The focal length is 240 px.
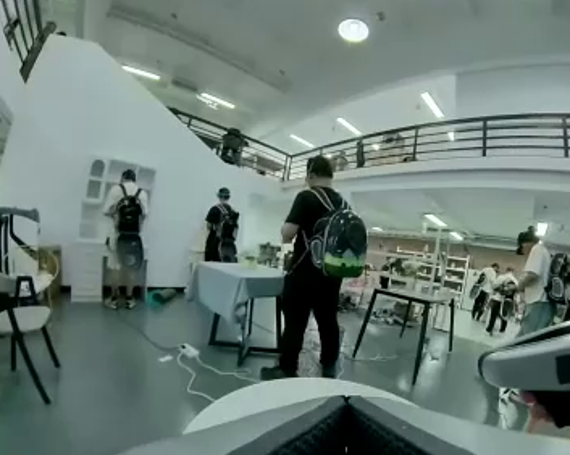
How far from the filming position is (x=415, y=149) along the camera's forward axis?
4.472m

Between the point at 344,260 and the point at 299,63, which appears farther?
the point at 299,63

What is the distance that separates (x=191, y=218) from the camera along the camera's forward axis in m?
4.367

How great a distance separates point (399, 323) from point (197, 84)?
9337mm

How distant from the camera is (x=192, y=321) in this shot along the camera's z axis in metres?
2.796

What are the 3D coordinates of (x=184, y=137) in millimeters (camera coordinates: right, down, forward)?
(-1746, -1564, 4267)

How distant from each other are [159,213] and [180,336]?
231.5 centimetres

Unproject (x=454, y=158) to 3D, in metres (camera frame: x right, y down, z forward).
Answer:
(2.744, -1.282, 3.491)

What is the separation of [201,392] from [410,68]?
270.28 inches

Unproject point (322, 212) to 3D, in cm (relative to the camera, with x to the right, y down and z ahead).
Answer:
(24.5, -10.7, 164.6)

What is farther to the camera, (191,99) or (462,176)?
(191,99)

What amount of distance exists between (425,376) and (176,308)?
3179 mm

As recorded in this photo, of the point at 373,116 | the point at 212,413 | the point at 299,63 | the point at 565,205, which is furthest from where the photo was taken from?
the point at 373,116

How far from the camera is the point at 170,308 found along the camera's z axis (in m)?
3.191

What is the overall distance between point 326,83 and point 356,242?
679.5 cm

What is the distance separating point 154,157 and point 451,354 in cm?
519.9

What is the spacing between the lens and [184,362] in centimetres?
179.5

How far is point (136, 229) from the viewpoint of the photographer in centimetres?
298.3

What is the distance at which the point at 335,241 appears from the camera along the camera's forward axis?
149.4 centimetres

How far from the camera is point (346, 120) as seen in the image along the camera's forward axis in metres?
8.137

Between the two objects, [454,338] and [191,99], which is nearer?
[454,338]

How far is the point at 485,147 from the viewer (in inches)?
129.42

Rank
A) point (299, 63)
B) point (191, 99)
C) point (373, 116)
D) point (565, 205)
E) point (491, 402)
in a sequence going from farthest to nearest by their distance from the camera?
point (191, 99) > point (373, 116) > point (299, 63) > point (565, 205) > point (491, 402)
